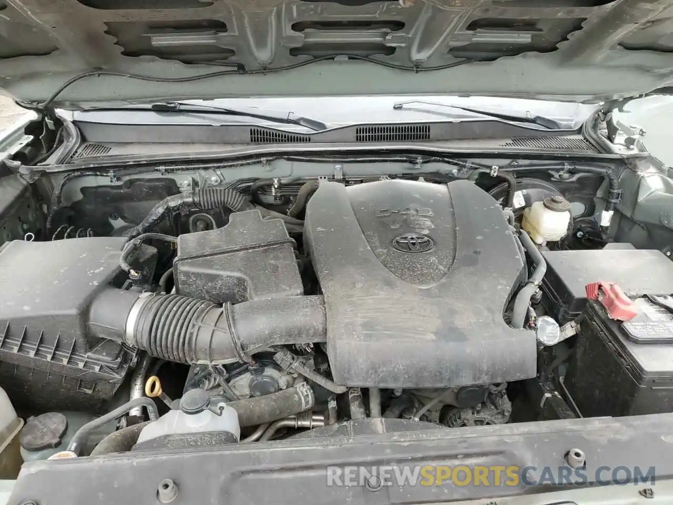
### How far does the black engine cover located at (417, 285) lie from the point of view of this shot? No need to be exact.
Around 1.01 m.

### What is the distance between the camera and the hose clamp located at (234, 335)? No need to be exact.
Roughly 0.98 m.

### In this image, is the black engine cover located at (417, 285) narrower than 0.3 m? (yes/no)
No

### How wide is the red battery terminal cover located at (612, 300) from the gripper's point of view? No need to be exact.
I'd say 0.04 m.

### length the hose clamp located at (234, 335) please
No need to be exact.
0.09 m end to end.

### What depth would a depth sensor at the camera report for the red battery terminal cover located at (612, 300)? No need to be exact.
I'd estimate 1.02 m.

